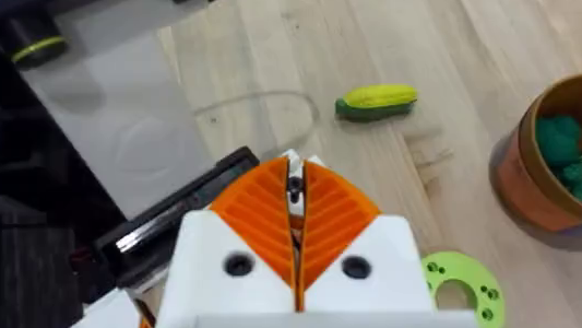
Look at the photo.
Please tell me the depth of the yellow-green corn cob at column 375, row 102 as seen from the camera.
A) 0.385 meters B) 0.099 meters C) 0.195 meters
A) 0.385 meters
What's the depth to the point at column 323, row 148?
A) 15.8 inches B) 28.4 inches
A) 15.8 inches
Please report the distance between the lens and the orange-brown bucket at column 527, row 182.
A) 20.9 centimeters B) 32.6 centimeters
B) 32.6 centimeters
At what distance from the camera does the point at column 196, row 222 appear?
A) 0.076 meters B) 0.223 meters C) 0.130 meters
C) 0.130 meters
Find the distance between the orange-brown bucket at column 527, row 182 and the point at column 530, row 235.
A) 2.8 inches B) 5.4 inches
A) 2.8 inches
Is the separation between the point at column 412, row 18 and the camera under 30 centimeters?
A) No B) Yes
A) No
